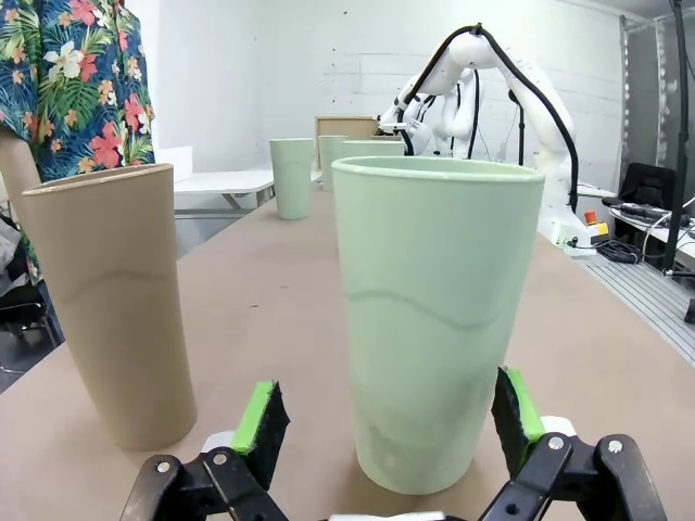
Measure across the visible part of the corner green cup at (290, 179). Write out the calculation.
Real span ≈ 7.2 cm
Edges: (274, 179), (310, 179)
Apparent span = 310 - 274 = 36 px
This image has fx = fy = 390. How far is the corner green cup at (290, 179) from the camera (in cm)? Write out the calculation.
Distance = focal length * real span / apparent span = 390 * 7.2 / 36 = 78.0 cm
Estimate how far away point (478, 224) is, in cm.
12.4
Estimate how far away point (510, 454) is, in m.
0.102
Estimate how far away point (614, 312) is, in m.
0.377
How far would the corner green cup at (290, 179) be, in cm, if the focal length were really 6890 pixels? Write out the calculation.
Distance = focal length * real span / apparent span = 6890 * 7.2 / 36 = 1378.0 cm
